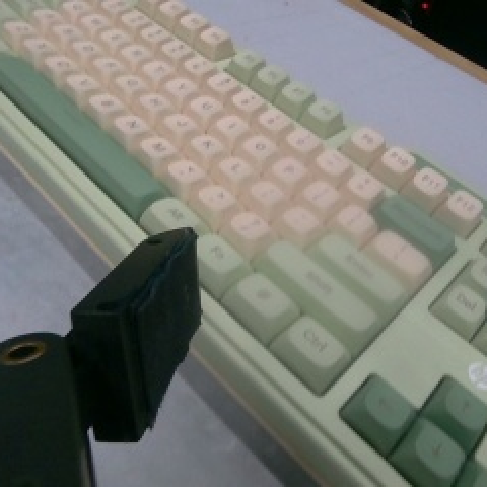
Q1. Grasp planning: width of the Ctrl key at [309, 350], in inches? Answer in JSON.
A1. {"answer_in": 0.9}

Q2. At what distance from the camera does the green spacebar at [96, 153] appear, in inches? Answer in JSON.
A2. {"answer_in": 7.0}

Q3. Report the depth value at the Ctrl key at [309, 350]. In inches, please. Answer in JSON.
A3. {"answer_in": 5.5}

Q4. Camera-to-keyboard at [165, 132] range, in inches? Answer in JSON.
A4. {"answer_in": 7.8}

